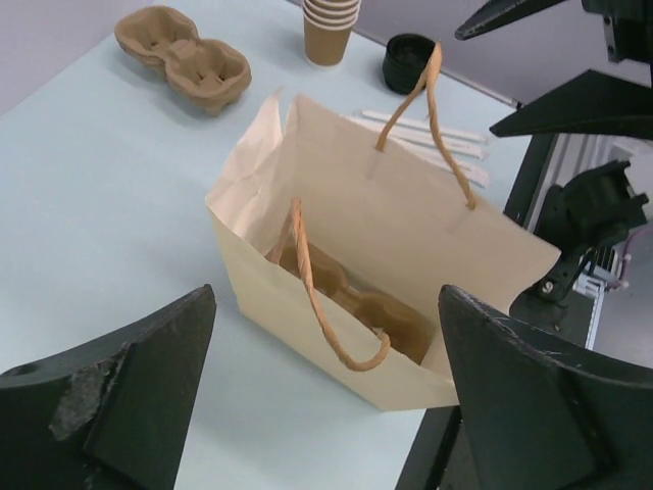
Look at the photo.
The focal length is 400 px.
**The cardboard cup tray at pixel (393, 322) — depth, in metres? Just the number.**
0.447

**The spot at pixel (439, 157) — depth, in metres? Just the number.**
0.625

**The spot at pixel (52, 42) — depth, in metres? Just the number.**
0.579

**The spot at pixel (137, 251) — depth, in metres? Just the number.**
0.502

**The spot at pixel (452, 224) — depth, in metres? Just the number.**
0.301

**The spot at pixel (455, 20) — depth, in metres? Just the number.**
0.702

